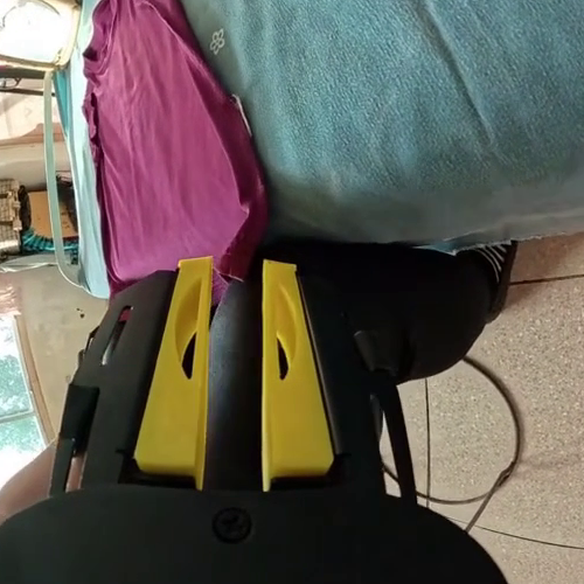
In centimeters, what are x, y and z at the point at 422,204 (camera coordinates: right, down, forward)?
(7.3, -4.6, 17.3)

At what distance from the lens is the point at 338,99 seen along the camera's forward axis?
0.165 metres

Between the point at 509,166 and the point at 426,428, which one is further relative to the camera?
the point at 426,428

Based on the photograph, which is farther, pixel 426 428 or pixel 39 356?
pixel 39 356

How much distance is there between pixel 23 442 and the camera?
2.592m

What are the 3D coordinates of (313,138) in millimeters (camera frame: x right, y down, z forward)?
(16, -91, 186)

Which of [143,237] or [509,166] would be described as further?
[143,237]

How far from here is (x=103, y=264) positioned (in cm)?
77.5

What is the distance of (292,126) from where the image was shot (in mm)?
196

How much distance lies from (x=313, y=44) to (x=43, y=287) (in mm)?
3516

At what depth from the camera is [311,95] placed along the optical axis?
17.8cm

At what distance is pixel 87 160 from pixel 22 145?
1711 millimetres

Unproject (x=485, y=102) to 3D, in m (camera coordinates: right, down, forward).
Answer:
(0.083, -0.074, 0.111)

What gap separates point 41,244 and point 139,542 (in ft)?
9.685

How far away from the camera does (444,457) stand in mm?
809

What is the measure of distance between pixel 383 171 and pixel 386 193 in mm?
14

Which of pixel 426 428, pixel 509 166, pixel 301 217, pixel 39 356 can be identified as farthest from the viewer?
pixel 39 356

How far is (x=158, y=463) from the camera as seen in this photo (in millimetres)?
58

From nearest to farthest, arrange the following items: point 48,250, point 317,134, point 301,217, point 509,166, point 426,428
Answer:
1. point 509,166
2. point 317,134
3. point 301,217
4. point 426,428
5. point 48,250

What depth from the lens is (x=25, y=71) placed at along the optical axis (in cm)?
92.5

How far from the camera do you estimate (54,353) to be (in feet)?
8.996

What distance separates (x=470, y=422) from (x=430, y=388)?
137mm

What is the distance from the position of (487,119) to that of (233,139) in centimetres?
17.3
